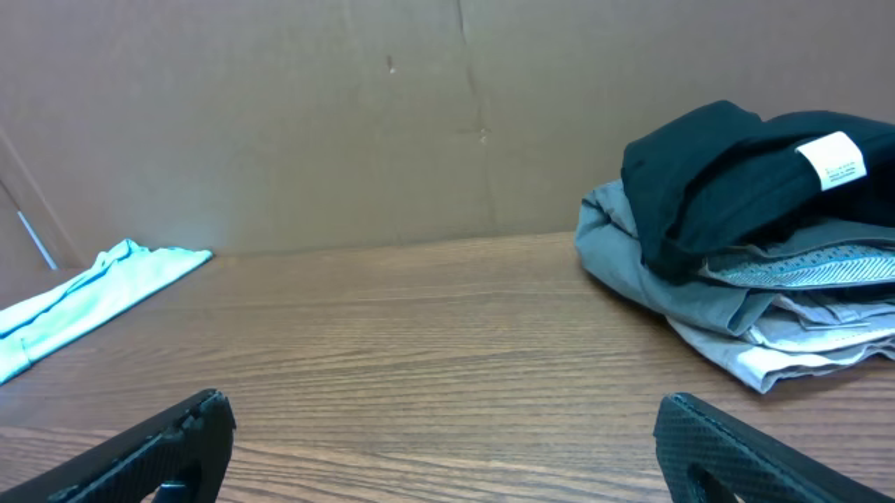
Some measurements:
The white tag @ (831, 152) sits 325 millimeters from the gripper's fingertips.
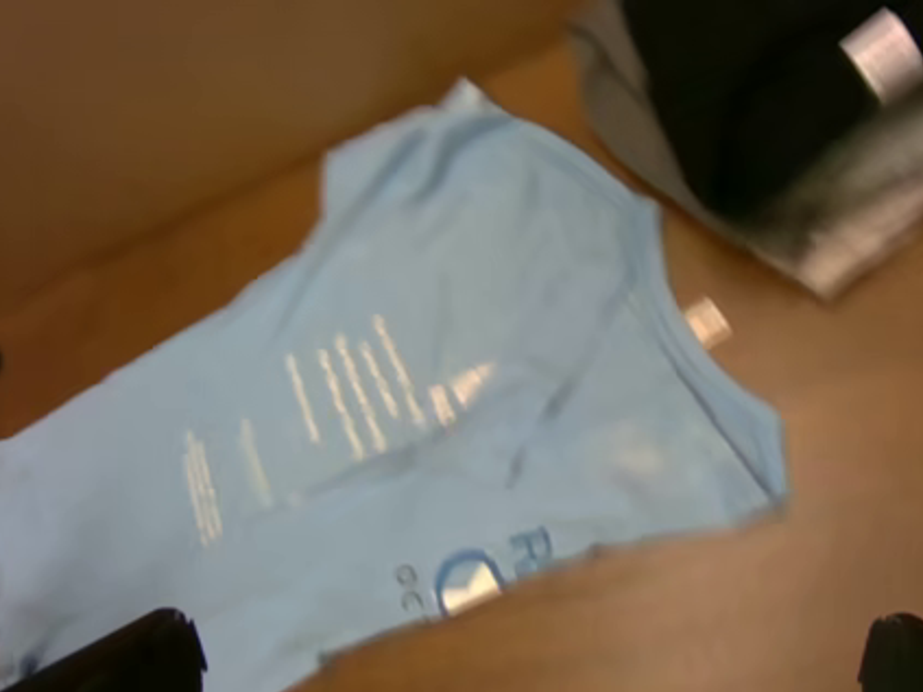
The white tag @ (882, 51) sits 380 millimeters from the gripper's fingertips.
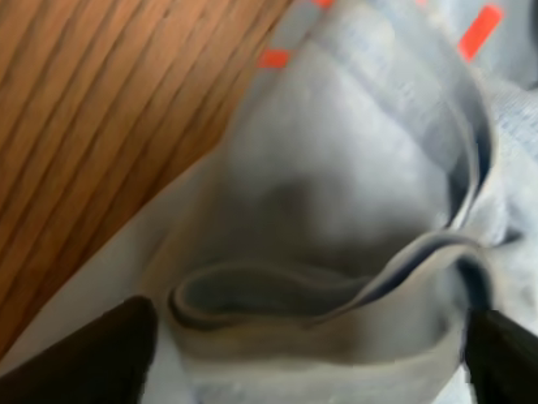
The cloth @ (422, 187) sits 54 millimeters from the gripper's fingertips.
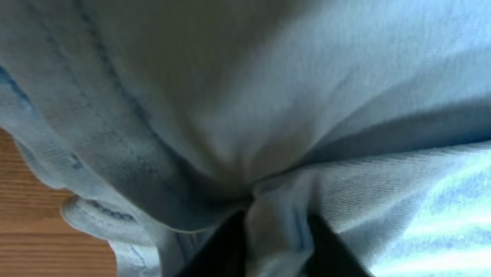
The grey garment @ (297, 80) sits 46 millimeters from the gripper's fingertips.
